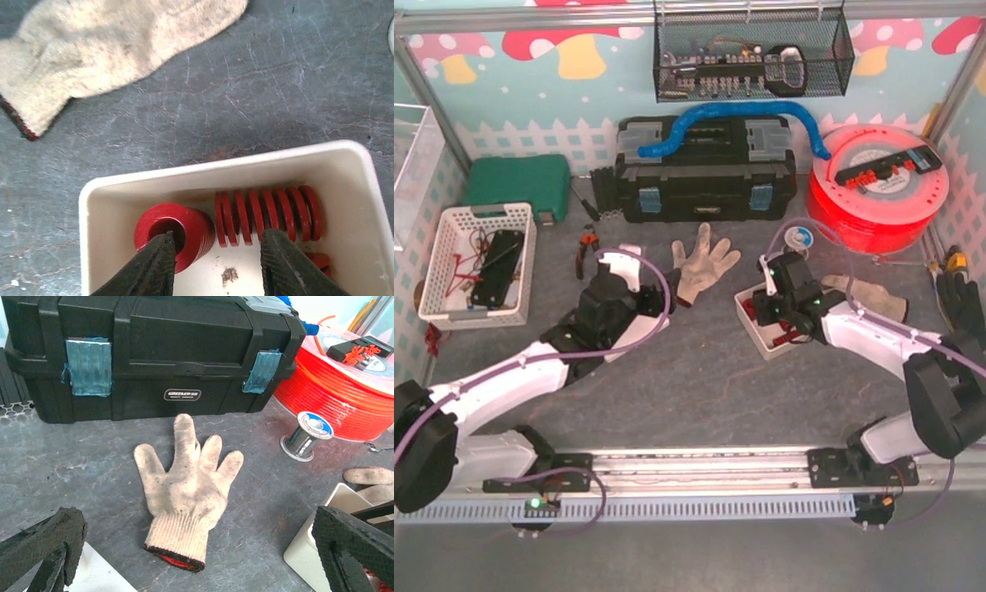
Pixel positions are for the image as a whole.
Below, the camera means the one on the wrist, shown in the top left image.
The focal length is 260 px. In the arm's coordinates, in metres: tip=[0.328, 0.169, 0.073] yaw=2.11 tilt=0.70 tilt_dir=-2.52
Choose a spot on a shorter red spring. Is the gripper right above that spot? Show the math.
Shorter red spring: at (191, 231)
Where the gripper would land: (218, 237)
Error right in the image: about -0.009 m
Error up in the image: about 0.004 m
Image right, in the arm's axes = (cos(yaw), sin(yaw)) = (cos(2.11), sin(2.11)) = (-0.513, 0.858)
Image up, in the arm's axes = (-sin(yaw), cos(yaw)) = (-0.858, -0.513)
Move = error right * image right + error up * image up = -0.009 * (-0.513, 0.858) + 0.004 * (-0.858, -0.513) = (0.001, -0.010) m
Target = tip + move = (0.328, 0.169) + (0.001, -0.010) = (0.329, 0.159) m
Length of the move = sqrt(0.001^2 + (-0.010)^2) = 0.010 m
Lined up (within 0.02 m)? 0.010 < 0.02, so yes
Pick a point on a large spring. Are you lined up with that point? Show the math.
Large spring: at (268, 215)
Where the gripper would land: (218, 237)
Error right in the image: about 0.026 m
Error up in the image: about 0.010 m
Image right, in the arm's axes = (cos(yaw), sin(yaw)) = (cos(2.11), sin(2.11)) = (-0.513, 0.858)
Image up, in the arm's axes = (-sin(yaw), cos(yaw)) = (-0.858, -0.513)
Move = error right * image right + error up * image up = 0.026 * (-0.513, 0.858) + 0.010 * (-0.858, -0.513) = (-0.022, 0.017) m
Target = tip + move = (0.328, 0.169) + (-0.022, 0.017) = (0.306, 0.186) m
Length of the move = sqrt((-0.022)^2 + 0.017^2) = 0.028 m
Lined up (within 0.02 m)? 0.028 >= 0.02, so no
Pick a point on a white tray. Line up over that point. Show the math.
White tray: at (99, 197)
Where the gripper would land: (218, 237)
Error right in the image: about -0.049 m
Error up in the image: about 0.018 m
Image right, in the arm's axes = (cos(yaw), sin(yaw)) = (cos(2.11), sin(2.11)) = (-0.513, 0.858)
Image up, in the arm's axes = (-sin(yaw), cos(yaw)) = (-0.858, -0.513)
Move = error right * image right + error up * image up = -0.049 * (-0.513, 0.858) + 0.018 * (-0.858, -0.513) = (0.010, -0.051) m
Target = tip + move = (0.328, 0.169) + (0.010, -0.051) = (0.338, 0.118) m
Length of the move = sqrt(0.010^2 + (-0.051)^2) = 0.052 m
Lined up before moving (within 0.02 m)? 0.052 >= 0.02, so no
